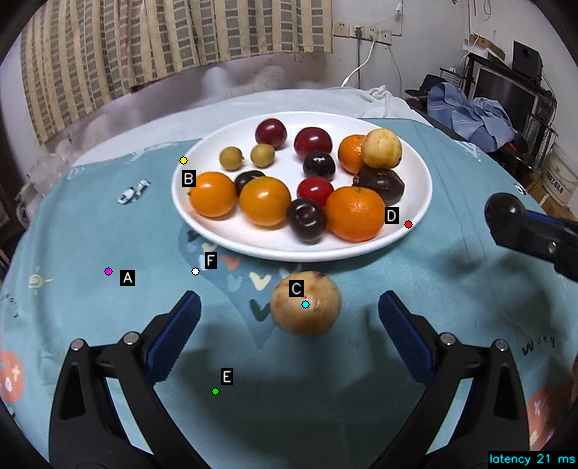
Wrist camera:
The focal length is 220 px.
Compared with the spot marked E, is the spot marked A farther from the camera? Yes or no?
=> yes
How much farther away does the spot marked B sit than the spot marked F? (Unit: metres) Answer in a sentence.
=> The spot marked B sits deeper in the scene than the spot marked F, by 0.055 m.
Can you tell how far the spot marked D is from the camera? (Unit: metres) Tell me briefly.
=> The spot marked D sits 0.134 m from the camera.
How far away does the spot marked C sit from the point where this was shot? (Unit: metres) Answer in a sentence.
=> Looking through the camera, the spot marked C is about 0.112 m away.
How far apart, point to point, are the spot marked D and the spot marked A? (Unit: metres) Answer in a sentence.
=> Between the spot marked D and the spot marked A, the distance is 0.252 m.
